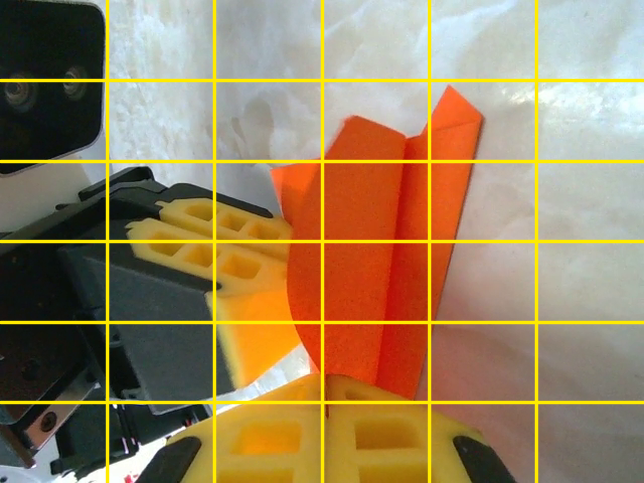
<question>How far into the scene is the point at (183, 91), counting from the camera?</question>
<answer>0.218 meters</answer>
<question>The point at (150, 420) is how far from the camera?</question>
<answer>0.449 meters</answer>
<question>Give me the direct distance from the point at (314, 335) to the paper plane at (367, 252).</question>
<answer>0.024 meters</answer>
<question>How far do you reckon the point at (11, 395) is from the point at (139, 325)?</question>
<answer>0.035 meters</answer>
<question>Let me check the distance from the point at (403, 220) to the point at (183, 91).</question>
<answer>0.175 meters</answer>
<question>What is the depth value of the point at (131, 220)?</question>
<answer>0.123 meters</answer>
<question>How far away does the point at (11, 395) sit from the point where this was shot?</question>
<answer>0.103 meters</answer>
